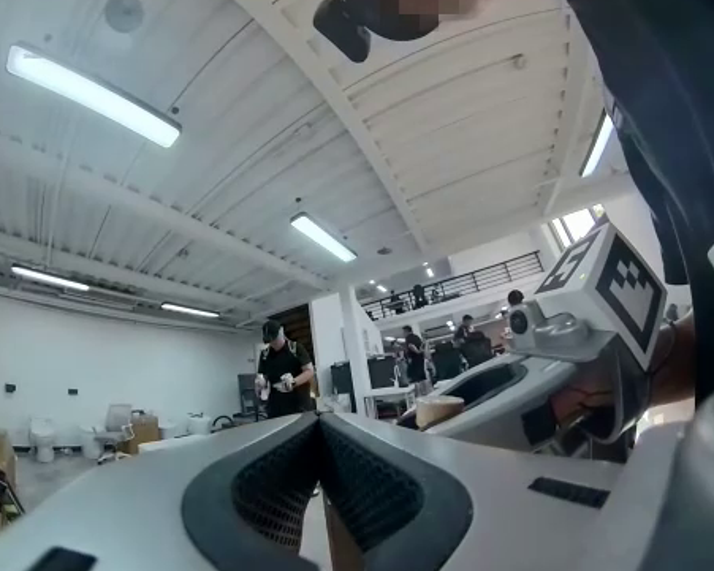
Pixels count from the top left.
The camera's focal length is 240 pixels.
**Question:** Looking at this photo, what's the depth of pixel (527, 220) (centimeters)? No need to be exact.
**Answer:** 342 centimeters

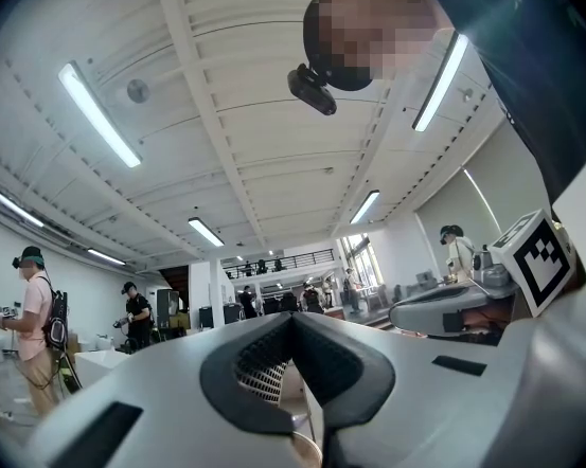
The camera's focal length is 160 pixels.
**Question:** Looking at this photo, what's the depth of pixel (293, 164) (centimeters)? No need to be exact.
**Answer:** 220 centimeters

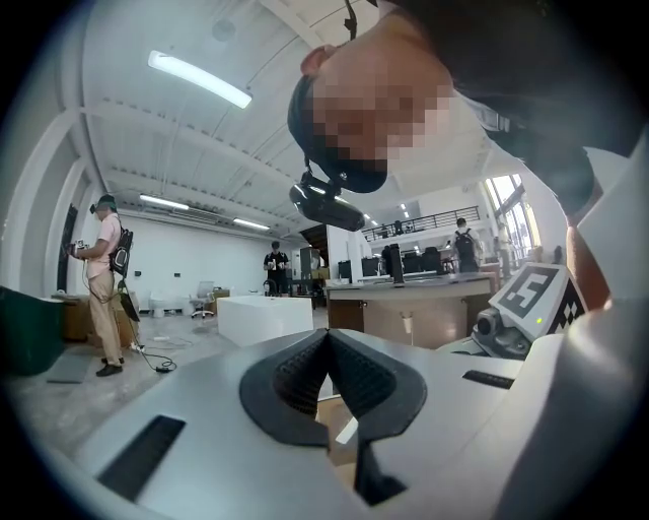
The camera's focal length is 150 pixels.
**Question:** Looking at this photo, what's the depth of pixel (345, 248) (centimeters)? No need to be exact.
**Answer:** 533 centimeters

